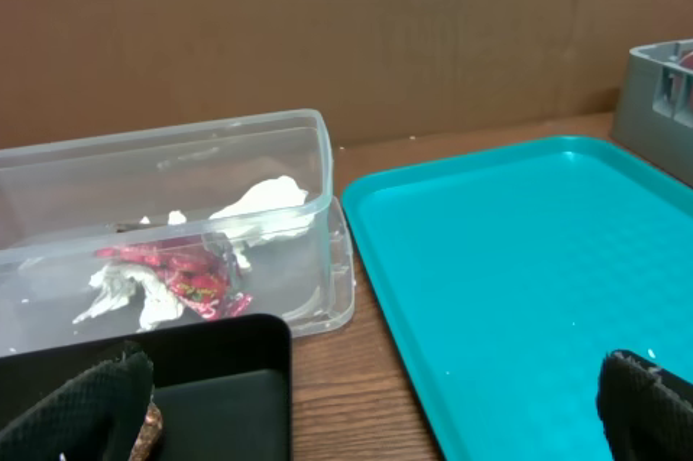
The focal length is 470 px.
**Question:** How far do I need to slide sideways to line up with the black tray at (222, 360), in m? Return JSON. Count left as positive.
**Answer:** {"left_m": 0.097}

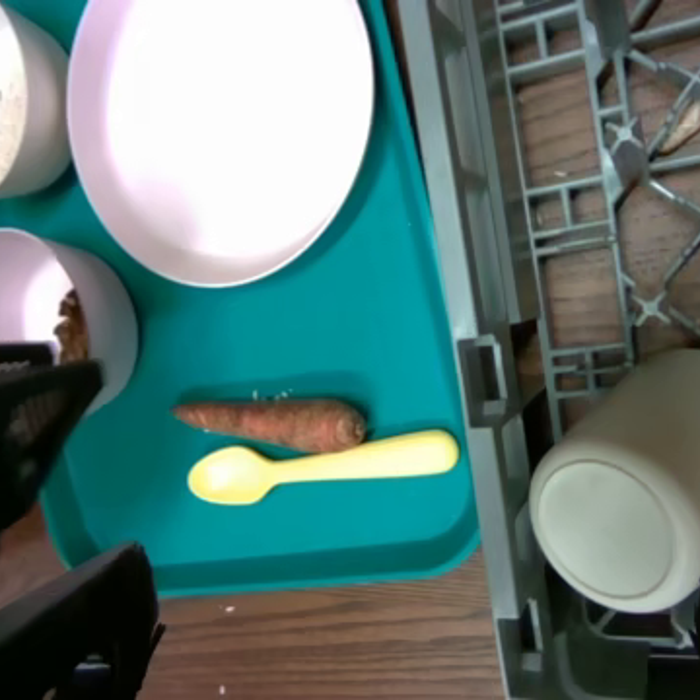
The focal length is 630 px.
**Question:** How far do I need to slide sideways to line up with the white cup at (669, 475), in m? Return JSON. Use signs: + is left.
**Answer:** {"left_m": -0.067}

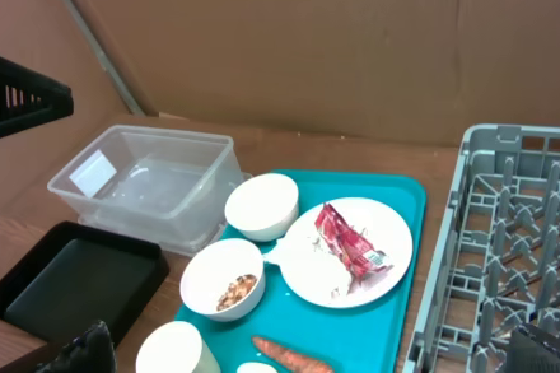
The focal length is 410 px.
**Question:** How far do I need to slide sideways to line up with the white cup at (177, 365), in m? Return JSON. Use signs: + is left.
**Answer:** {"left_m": 0.144}

